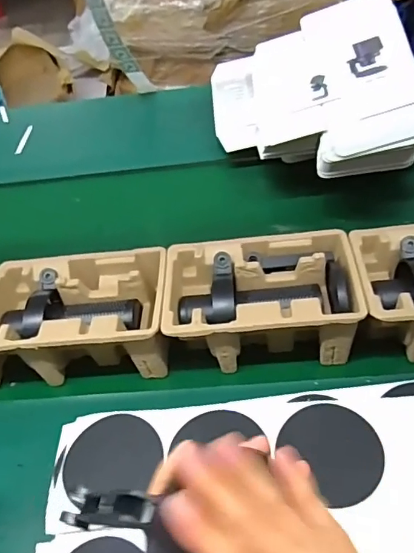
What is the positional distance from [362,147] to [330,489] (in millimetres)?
518

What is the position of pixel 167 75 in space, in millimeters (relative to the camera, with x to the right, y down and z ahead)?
(-168, -868, 2116)

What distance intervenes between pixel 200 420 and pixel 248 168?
1.739ft

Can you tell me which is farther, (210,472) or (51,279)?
(51,279)

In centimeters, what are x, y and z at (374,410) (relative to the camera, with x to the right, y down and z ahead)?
(16.0, 12.8, 44.6)

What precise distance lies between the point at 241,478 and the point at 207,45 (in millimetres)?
2088

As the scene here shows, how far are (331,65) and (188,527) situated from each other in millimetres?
841

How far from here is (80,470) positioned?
0.448 m

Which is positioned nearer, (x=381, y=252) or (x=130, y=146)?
(x=381, y=252)

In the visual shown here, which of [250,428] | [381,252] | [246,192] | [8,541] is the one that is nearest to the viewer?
[250,428]

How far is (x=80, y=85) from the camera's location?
2.212 meters

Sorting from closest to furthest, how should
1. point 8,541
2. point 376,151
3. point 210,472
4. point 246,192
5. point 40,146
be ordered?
point 210,472 → point 8,541 → point 376,151 → point 246,192 → point 40,146

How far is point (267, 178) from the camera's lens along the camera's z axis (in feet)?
2.836

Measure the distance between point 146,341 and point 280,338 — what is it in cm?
16.7

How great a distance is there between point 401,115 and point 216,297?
0.427 metres

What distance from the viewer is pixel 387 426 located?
0.437 metres

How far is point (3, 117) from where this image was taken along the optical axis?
1199 millimetres

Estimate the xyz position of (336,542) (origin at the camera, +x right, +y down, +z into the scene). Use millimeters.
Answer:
(68, 140, 244)

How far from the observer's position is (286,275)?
0.600 meters

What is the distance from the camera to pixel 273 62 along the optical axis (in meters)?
0.956

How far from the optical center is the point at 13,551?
0.497 metres

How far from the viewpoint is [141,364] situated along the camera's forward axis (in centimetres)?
59.0

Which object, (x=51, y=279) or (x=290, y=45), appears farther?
(x=290, y=45)
